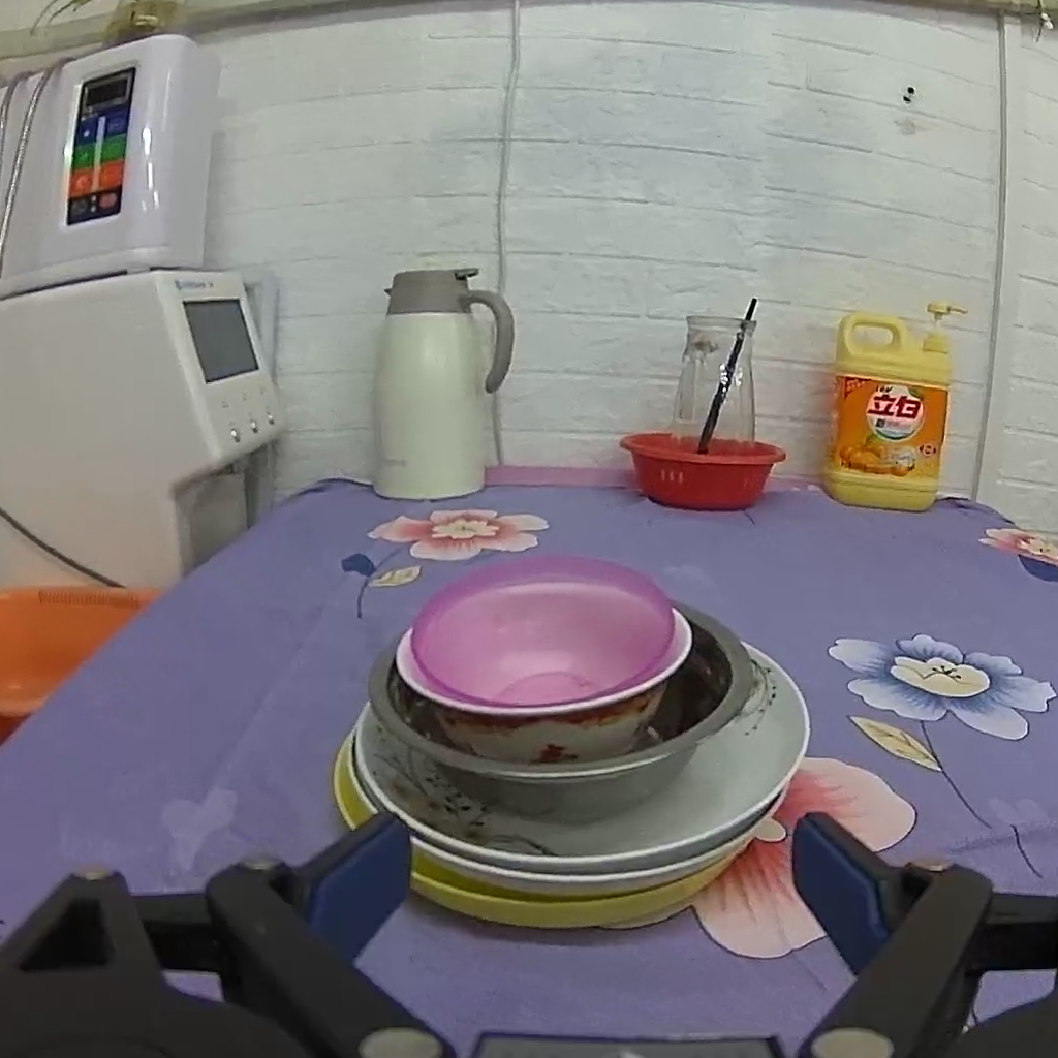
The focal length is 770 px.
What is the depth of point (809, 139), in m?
0.82
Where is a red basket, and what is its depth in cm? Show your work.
Pixel: (729, 475)
Endpoints: (634, 466), (766, 480)
Span in pixels = √((766 − 634)² + (480 − 466)²) = 133 px
Physical span ≈ 14.4 cm
Depth = focal length × physical span ÷ span in pixels = 770 × 14.4 ÷ 133 = 83.4 cm
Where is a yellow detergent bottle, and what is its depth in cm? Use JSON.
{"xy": [891, 406], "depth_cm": 85.5}
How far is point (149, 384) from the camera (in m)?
0.65
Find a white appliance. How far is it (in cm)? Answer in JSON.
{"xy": [110, 410], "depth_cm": 64.8}
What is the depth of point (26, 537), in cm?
68.4
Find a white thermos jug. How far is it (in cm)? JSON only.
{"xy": [431, 382], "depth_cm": 78.1}
